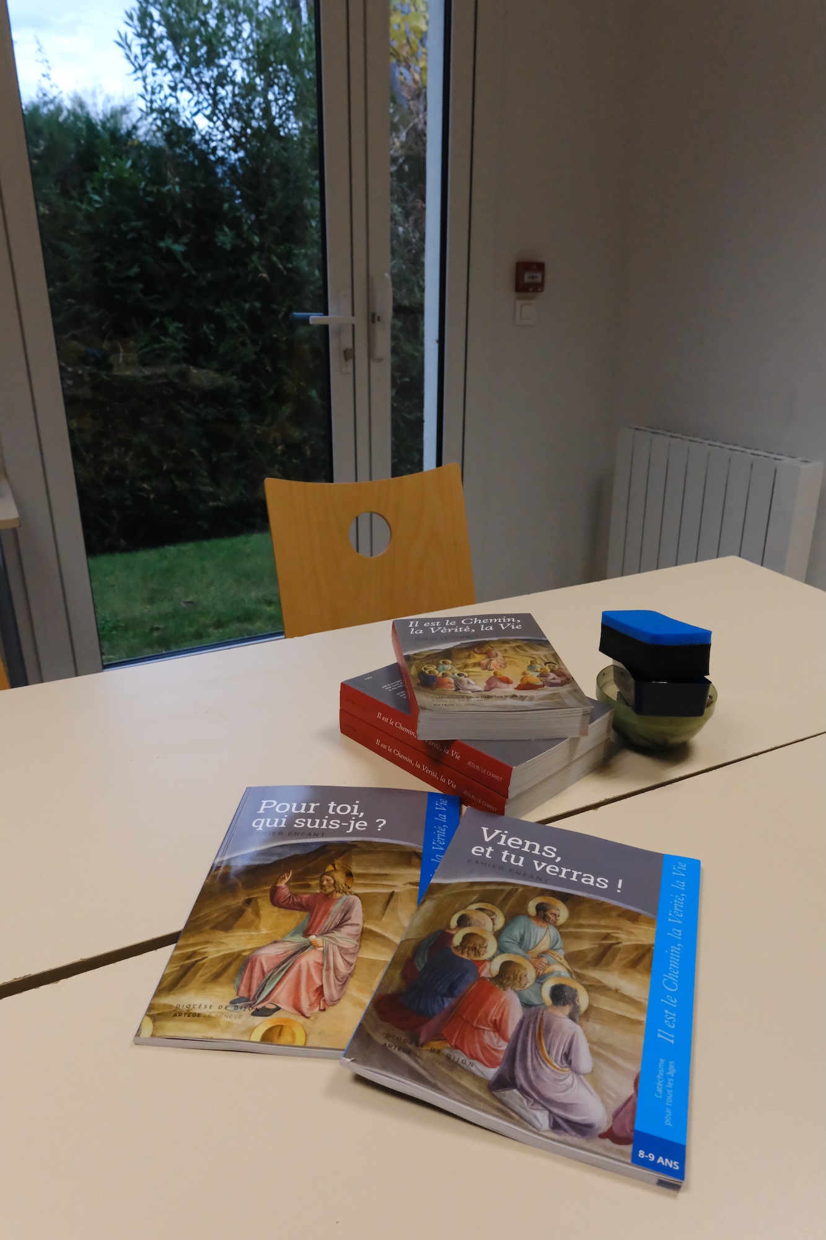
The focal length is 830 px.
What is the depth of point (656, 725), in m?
0.896
